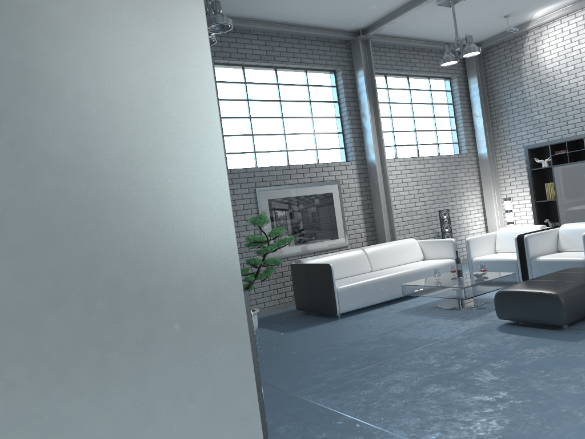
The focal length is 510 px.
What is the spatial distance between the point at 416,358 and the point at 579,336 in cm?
130

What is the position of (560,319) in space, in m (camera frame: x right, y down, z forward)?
(2.22, 0.83, 4.20)

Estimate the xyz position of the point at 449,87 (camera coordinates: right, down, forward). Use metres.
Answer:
(2.99, -2.51, 9.66)

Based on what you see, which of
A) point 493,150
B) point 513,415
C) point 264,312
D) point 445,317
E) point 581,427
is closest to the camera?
point 581,427

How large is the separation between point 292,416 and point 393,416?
640 millimetres

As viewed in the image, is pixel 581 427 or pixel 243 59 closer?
pixel 581 427

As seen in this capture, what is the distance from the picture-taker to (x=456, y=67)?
9.54 m

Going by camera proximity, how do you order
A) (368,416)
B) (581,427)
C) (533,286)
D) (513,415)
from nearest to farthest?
1. (581,427)
2. (513,415)
3. (368,416)
4. (533,286)

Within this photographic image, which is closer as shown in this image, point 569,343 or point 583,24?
point 569,343

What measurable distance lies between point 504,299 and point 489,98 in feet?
19.9

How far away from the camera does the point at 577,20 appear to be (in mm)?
8114

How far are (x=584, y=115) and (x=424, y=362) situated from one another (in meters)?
6.31

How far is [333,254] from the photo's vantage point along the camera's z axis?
6771mm

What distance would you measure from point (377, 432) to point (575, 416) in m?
1.04

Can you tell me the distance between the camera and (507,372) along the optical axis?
3.44 metres

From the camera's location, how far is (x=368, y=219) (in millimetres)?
8066

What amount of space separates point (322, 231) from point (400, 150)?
7.82 ft

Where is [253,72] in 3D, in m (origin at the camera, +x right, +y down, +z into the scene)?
(-0.56, -2.13, 7.34)

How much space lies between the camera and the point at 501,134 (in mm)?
9439

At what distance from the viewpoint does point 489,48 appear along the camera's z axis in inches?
372

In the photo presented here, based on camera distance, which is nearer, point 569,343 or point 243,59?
point 569,343

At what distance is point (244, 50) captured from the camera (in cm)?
705

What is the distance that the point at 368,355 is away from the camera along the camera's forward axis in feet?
14.1
